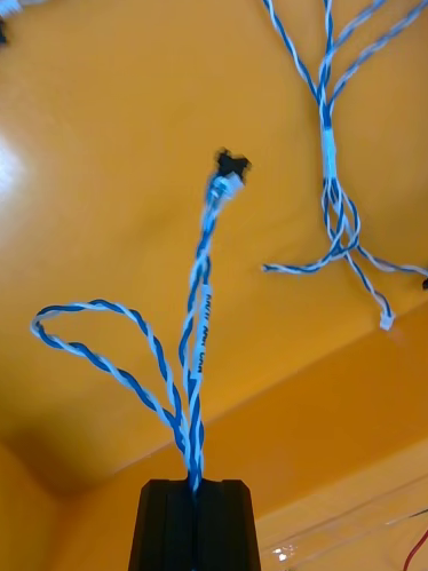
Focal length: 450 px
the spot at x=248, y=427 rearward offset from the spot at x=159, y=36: 0.054m.
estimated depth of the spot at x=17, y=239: 0.193m.
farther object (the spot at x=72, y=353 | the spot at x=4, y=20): The spot at x=72, y=353.
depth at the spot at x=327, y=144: 0.175m.
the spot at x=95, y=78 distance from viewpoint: 0.168m.
